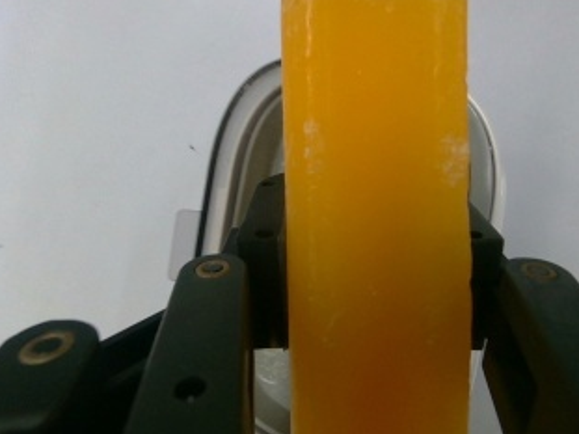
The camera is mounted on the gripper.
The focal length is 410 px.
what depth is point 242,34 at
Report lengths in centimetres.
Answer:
About 18.2 cm
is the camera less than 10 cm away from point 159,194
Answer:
No
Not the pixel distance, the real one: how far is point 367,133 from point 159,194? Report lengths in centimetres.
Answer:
About 13.7 cm
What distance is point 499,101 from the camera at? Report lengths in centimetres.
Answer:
About 16.2 cm
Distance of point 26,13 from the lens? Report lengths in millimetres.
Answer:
About 199 mm
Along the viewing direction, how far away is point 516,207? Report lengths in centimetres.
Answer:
About 16.0 cm
